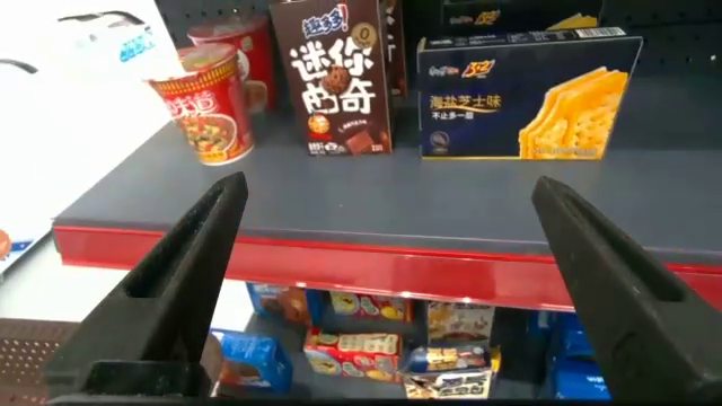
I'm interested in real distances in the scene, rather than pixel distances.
The segment joining the spot at pixel (199, 267) and the spot at pixel (438, 282) has a length of 20.6 cm.
The camera sees the spot at pixel (686, 134) at a depth of 31.1 cm.
From the viewpoint of this photo, the spot at pixel (438, 282) is 26.8 cm away.
The estimated distance from the spot at pixel (686, 18) to the spot at pixel (686, 134) is 15.2 cm.
